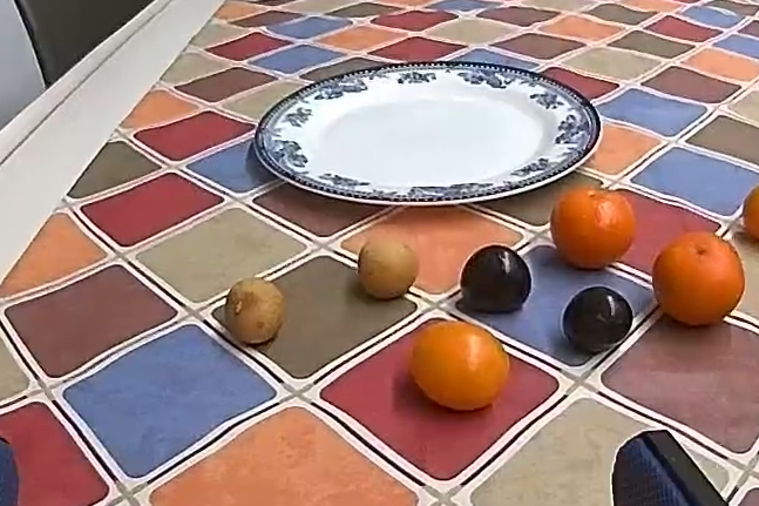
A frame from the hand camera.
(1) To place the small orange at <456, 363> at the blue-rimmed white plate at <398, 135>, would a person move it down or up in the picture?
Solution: Up
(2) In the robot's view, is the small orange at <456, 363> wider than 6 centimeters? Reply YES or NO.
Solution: NO
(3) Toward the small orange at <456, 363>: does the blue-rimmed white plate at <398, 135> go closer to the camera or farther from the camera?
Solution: Closer
